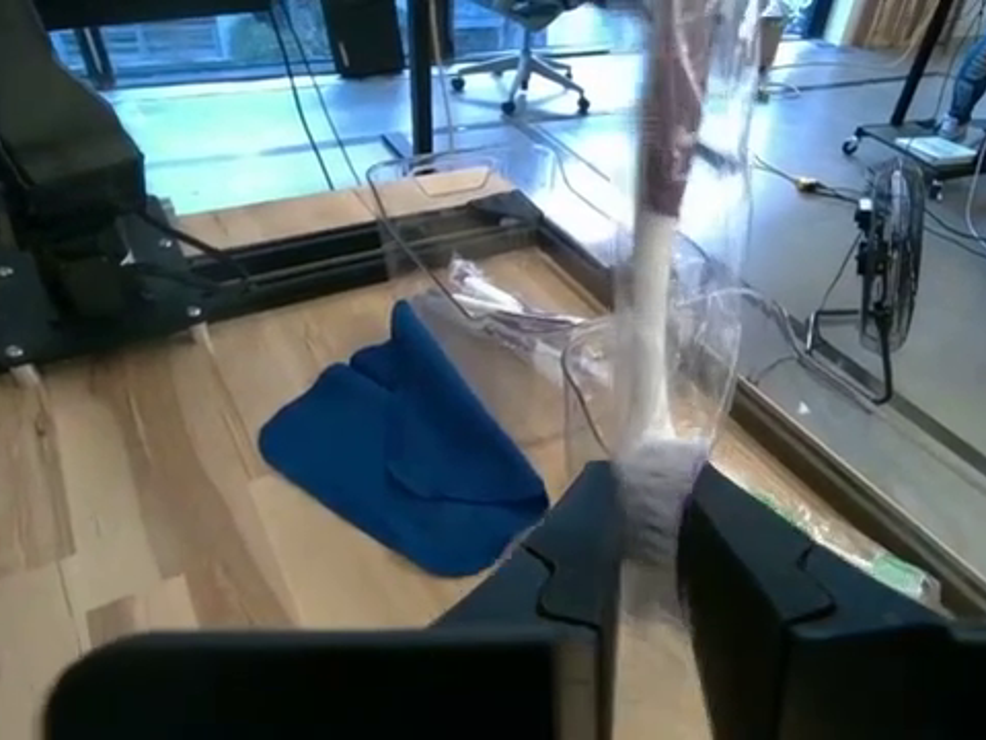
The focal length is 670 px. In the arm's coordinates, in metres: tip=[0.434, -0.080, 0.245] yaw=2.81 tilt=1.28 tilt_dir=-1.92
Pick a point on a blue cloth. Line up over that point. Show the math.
Blue cloth: pixel (403, 445)
Going straight down, the gripper lands at: (655, 482)
Gap right in the picture ≈ -0.120 m
Gap up in the picture ≈ 0.242 m
Picture right, in the arm's axes = (cos(yaw), sin(yaw)) = (cos(2.81), sin(2.81)) = (-0.946, 0.326)
Picture up, in the arm's axes = (-sin(yaw), cos(yaw)) = (-0.326, -0.946)
Move = gap right * picture right + gap up * picture up = -0.120 * (-0.946, 0.326) + 0.242 * (-0.326, -0.946) = (0.035, -0.268) m
New position = tip + move = (0.434, -0.080) + (0.035, -0.268) = (0.469, -0.348) m
Distance to move = sqrt(0.035^2 + (-0.268)^2) = 0.270 m
Lined up before the move (within 0.02 m)? 0.270 >= 0.02, so no
